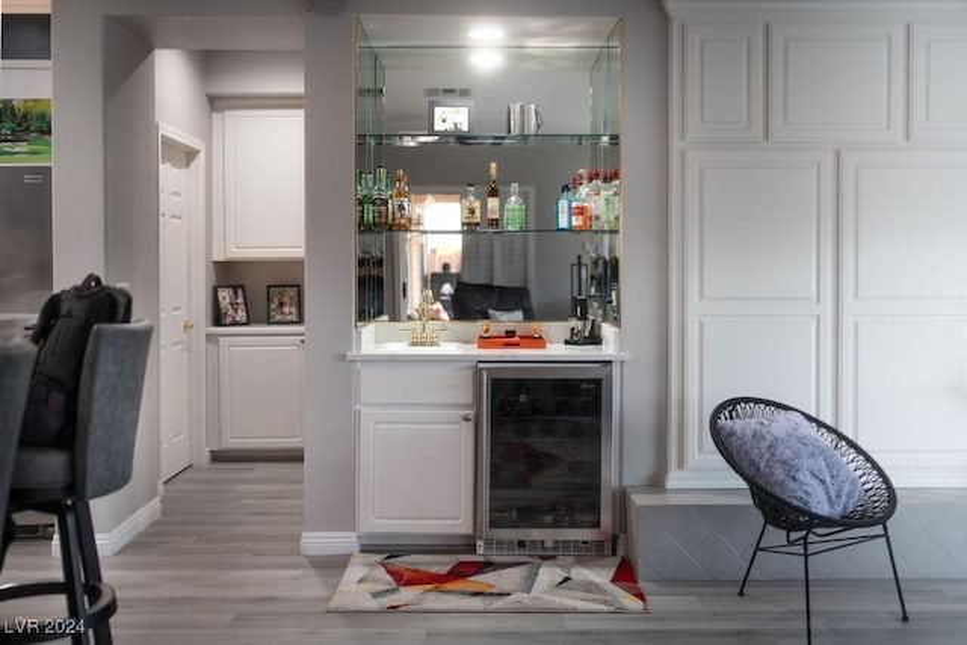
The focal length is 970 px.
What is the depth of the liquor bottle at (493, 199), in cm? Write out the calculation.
Opposite edges: (493, 161), (493, 229)
Actual span ≈ 31.8 cm
Span in pixels = 229 - 161 = 68 px
Depth = focal length · actual span / span in pixels = 970 · 31.8 / 68 = 453.6 cm
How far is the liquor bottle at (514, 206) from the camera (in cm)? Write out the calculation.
Opposite edges: (515, 182), (514, 231)
Actual span ≈ 23.1 cm
Span in pixels = √((515 - 514)² + (231 - 182)²) = 49 px
Depth = focal length · actual span / span in pixels = 970 · 23.1 / 49 = 457.3 cm
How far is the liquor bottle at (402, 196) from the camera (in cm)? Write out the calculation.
Opposite edges: (401, 169), (401, 230)
Actual span ≈ 28.6 cm
Span in pixels = 230 - 169 = 61 px
Depth = focal length · actual span / span in pixels = 970 · 28.6 / 61 = 454.8 cm
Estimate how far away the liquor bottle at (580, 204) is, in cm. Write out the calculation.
Opposite edges: (581, 169), (581, 231)
Actual span ≈ 28.4 cm
Span in pixels = 231 - 169 = 62 px
Depth = focal length · actual span / span in pixels = 970 · 28.4 / 62 = 444.3 cm
